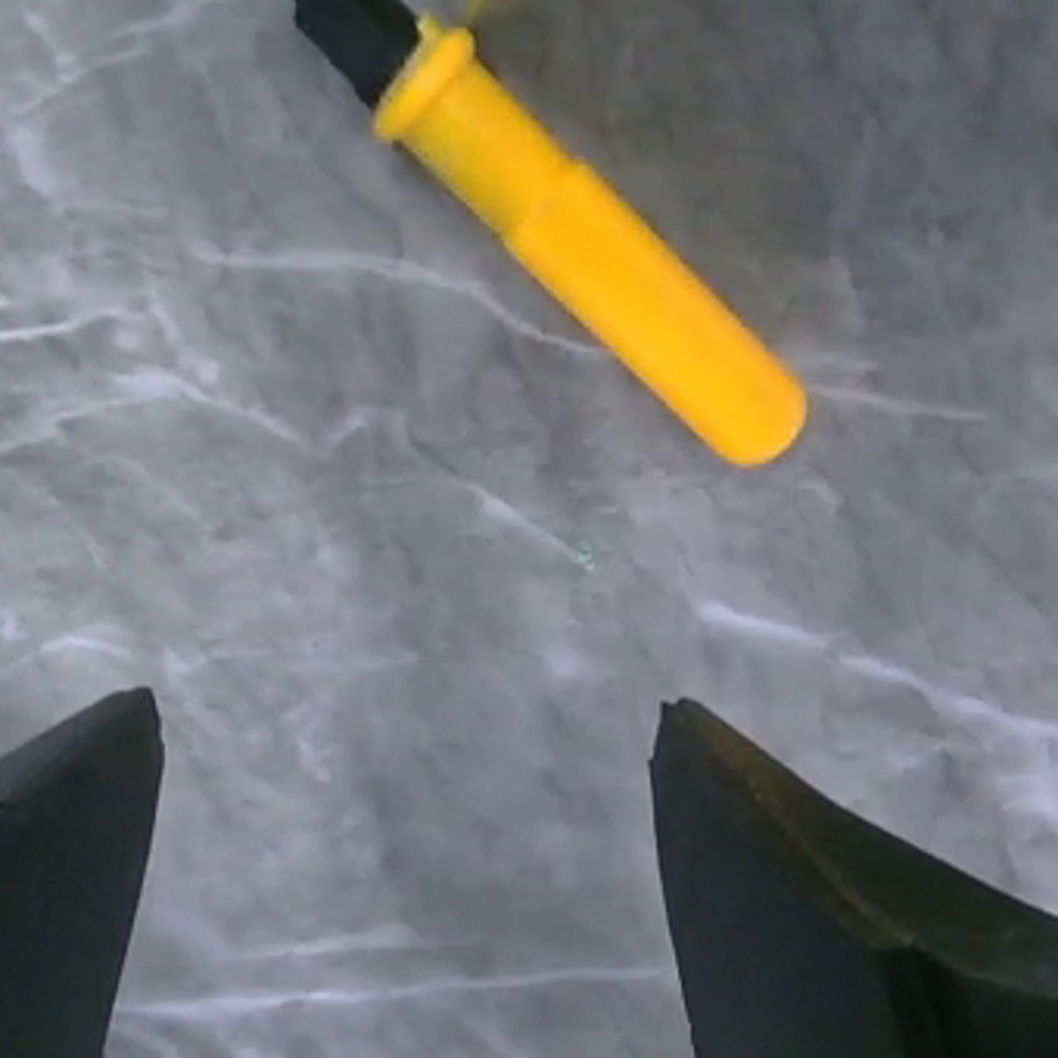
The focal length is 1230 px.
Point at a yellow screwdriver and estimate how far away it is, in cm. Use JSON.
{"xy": [412, 70], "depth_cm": 16.9}
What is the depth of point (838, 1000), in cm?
7.6
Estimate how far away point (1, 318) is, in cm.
19.6
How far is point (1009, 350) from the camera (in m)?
0.204
